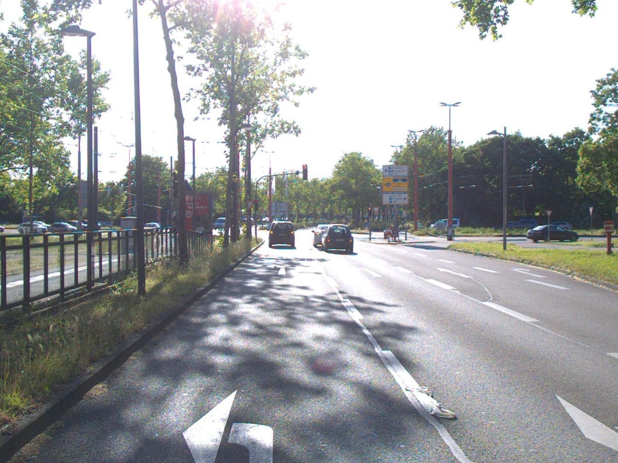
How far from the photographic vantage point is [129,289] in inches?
449

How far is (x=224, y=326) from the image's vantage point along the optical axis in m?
10.3

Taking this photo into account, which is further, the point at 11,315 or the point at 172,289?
the point at 172,289

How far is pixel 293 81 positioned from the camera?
31600 mm

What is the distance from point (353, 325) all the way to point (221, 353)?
3190 millimetres

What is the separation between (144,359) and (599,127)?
4532 centimetres

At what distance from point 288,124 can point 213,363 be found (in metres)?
42.9

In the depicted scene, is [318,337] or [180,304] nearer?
[318,337]

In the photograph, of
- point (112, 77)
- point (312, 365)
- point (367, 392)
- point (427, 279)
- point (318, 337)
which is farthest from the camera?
point (112, 77)

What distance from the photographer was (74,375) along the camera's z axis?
6.12 m

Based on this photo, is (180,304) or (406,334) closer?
(406,334)

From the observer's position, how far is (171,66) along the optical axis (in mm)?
17860

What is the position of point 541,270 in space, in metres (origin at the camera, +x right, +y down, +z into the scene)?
(8.04, 1.29, 23.91)

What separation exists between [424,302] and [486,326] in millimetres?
3246

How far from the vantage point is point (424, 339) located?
966 cm

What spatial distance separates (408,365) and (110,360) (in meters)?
3.20

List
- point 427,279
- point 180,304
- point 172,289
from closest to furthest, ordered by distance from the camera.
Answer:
point 180,304 → point 172,289 → point 427,279

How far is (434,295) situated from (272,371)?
8843 millimetres

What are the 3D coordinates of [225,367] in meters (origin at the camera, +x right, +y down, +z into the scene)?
(-0.89, 1.38, 7.37)

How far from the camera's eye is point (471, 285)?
18.4 meters

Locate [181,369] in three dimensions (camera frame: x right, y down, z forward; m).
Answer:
(-1.34, 1.39, 7.26)

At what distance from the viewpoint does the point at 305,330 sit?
10.1 metres

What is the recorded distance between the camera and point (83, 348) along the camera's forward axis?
22.9 feet
